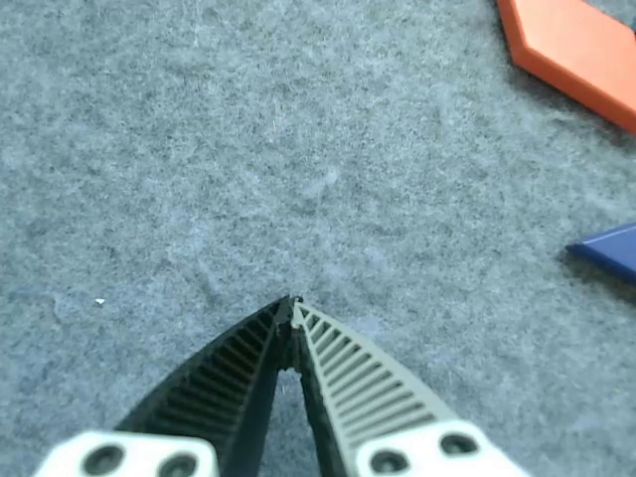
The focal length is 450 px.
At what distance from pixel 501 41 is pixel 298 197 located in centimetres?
10.2

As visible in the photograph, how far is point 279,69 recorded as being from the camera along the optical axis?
17.7 centimetres

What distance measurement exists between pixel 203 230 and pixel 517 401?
12.4 centimetres

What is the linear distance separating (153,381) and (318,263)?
69 mm

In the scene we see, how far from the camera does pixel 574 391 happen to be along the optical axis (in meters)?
0.15

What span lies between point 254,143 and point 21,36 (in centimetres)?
10.6

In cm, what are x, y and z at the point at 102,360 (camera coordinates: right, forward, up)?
(-7.5, 15.4, -4.0)

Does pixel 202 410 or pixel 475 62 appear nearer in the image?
pixel 202 410

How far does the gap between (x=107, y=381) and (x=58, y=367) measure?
18 mm

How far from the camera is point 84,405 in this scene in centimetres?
15.1

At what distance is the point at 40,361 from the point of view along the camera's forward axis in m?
0.15

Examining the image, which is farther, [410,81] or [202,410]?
[410,81]

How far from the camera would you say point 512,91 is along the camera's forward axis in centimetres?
17.9

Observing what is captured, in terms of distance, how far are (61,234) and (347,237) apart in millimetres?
104

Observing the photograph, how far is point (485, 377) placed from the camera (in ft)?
0.50

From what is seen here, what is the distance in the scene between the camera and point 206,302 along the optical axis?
0.519ft

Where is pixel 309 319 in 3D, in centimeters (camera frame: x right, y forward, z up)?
(-0.3, 12.1, -2.1)

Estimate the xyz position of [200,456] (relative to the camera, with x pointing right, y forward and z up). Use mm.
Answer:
(-19, 71, -34)

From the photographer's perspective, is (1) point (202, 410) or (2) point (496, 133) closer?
(1) point (202, 410)

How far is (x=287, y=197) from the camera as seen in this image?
16.6 cm

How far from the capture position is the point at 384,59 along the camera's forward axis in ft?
0.58
